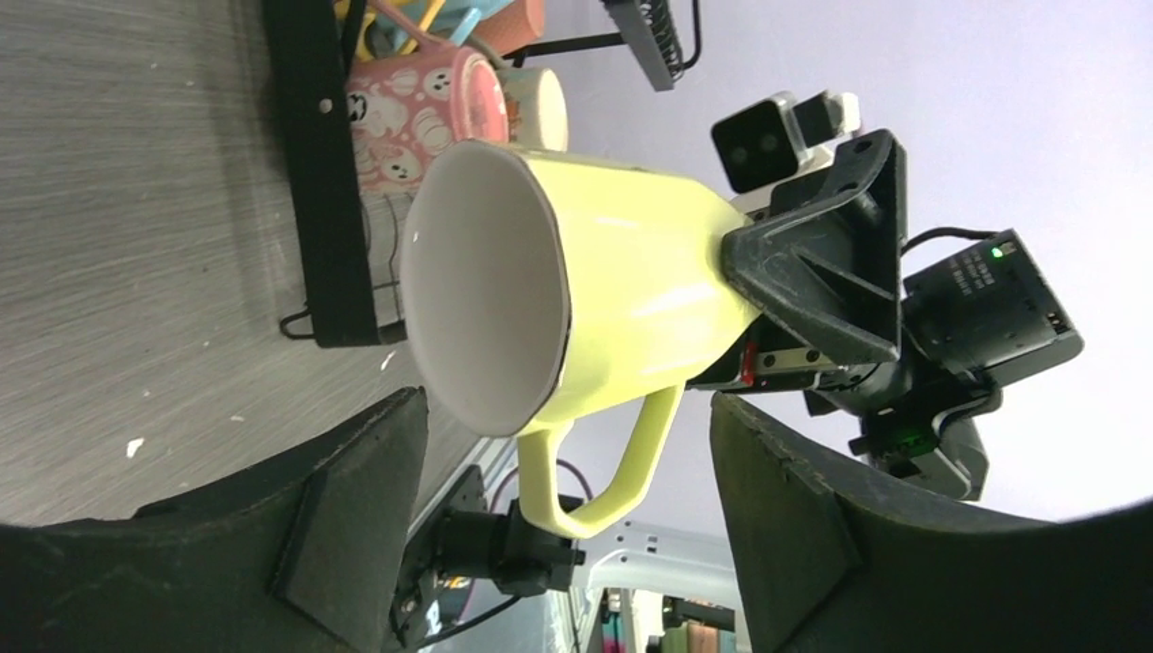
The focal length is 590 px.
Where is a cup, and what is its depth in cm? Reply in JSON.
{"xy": [574, 309], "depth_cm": 13.8}
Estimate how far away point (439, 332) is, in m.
0.175
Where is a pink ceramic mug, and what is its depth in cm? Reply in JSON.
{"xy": [426, 98], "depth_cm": 35.1}
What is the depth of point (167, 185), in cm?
31.7
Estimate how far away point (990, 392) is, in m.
0.297
